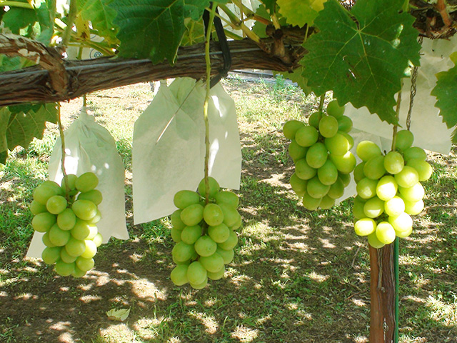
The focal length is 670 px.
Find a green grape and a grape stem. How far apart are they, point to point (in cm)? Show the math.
Green grape: pixel (344, 162), depth ~ 83.3 cm
Grape stem: pixel (207, 100), depth ~ 79.4 cm
Difference in the image plane ~ 18.5 cm
Depth difference = 83.3 - 79.4 = 3.9 cm
Straight-line distance = sqrt(difference in the image plane**2 + depth difference**2) = sqrt(18.5**2 + 3.9**2) = 18.9 cm
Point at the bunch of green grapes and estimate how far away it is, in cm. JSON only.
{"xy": [388, 189], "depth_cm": 78.8}
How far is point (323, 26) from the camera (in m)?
0.796
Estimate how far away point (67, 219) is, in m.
0.910
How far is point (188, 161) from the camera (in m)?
1.134
